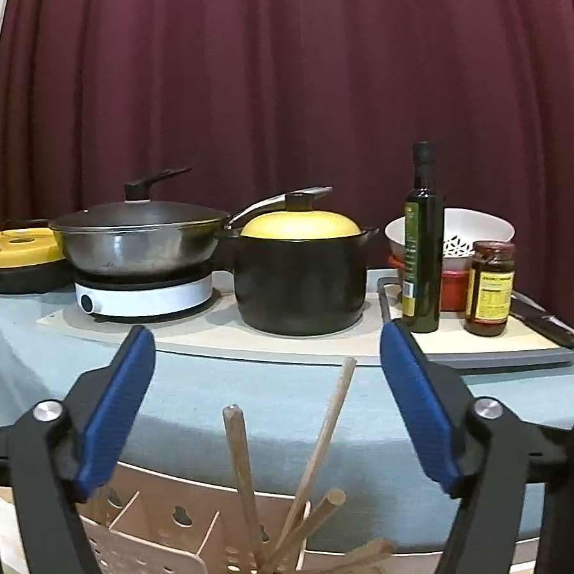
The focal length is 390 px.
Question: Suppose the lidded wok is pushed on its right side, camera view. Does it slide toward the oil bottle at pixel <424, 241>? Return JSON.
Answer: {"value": "no"}

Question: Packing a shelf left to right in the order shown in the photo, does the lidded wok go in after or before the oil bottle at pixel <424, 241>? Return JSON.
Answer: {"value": "before"}

